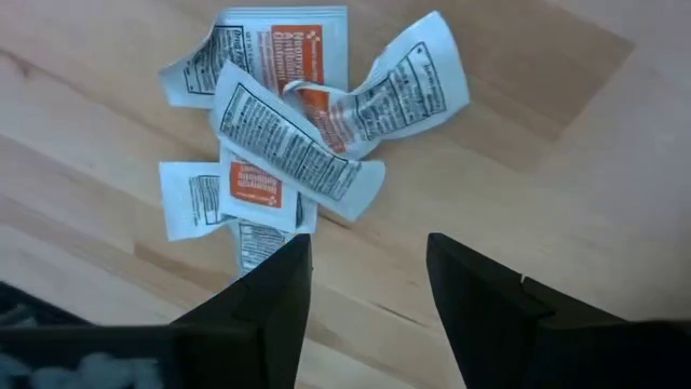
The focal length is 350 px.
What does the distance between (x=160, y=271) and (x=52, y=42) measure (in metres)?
0.12

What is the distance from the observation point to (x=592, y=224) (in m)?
0.11

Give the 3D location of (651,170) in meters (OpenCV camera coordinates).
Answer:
(0.088, -0.007, 0.099)

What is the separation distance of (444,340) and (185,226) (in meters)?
0.13

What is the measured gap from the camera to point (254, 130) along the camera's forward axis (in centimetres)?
12.1

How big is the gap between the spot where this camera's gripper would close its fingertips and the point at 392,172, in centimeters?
2.9

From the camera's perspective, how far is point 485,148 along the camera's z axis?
108 millimetres

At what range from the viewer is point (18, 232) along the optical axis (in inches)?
8.02

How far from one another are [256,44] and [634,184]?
0.396 feet

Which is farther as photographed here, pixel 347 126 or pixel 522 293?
pixel 347 126

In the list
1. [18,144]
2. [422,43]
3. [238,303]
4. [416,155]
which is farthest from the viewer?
[18,144]

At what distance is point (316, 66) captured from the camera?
10.7 centimetres

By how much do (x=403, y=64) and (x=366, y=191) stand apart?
46 mm

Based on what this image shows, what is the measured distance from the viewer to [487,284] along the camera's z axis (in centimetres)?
7.2

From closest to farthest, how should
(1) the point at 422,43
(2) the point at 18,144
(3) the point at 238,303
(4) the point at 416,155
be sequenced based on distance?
(3) the point at 238,303 < (1) the point at 422,43 < (4) the point at 416,155 < (2) the point at 18,144

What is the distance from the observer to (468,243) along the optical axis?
0.423 feet

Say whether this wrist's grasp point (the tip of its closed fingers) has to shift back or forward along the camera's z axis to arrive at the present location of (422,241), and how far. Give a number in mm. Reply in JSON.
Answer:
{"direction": "forward", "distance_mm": 25}

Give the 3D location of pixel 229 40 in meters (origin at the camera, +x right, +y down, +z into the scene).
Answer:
(-0.036, -0.048, 0.109)

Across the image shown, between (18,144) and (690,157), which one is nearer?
(690,157)

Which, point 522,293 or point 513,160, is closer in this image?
point 522,293

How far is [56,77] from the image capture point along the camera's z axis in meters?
0.14

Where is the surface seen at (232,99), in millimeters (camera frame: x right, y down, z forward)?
(-37, -31, 118)

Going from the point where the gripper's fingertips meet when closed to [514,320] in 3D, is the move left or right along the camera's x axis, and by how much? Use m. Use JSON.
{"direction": "right", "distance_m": 0.020}

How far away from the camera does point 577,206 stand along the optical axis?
0.363 ft

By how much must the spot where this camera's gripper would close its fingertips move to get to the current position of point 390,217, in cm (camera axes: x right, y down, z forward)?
(0.7, -1.0, 2.2)

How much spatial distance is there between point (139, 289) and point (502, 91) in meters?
0.21

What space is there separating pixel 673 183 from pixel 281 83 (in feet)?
0.39
